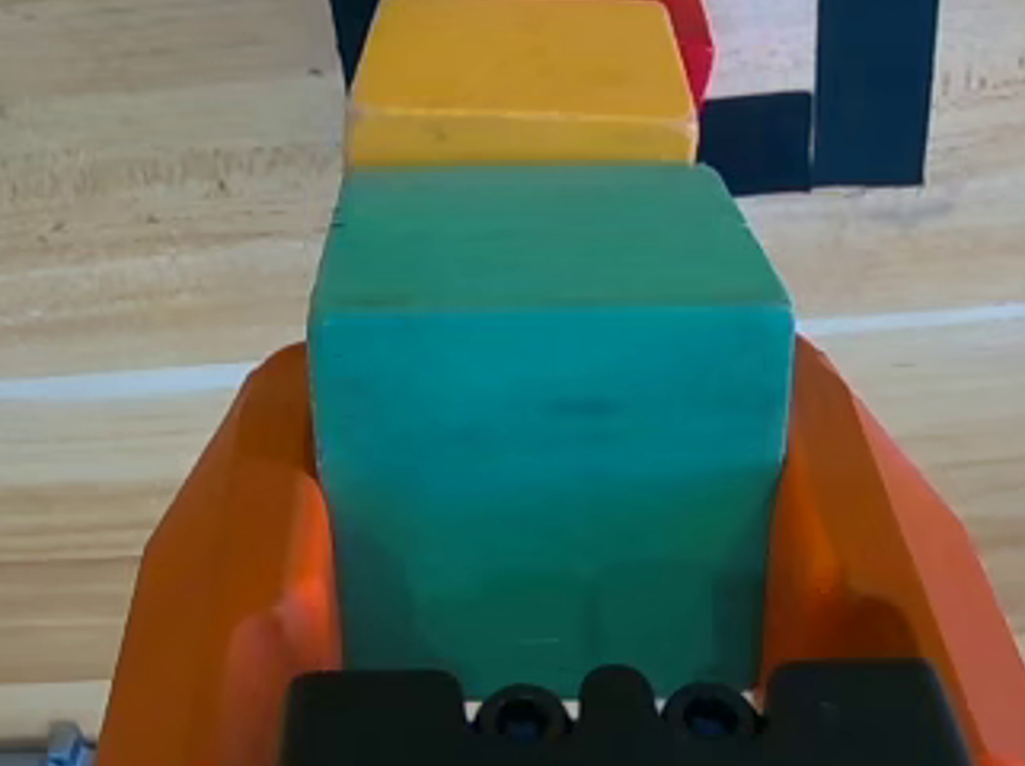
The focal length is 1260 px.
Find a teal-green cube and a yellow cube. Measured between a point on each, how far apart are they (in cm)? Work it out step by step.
Teal-green cube: at (544, 346), depth ≈ 10.9 cm
Yellow cube: at (467, 75), depth ≈ 14.2 cm
Gap in the image plane ≈ 3.0 cm
Depth gap = 14.2 − 10.9 = 3.3 cm
Straight-line distance = √(gap in the image plane² + depth gap²) = √(3.0² + 3.3²) = 4.5 cm
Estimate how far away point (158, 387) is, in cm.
26.1
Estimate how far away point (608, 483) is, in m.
0.115
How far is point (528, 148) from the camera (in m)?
0.136
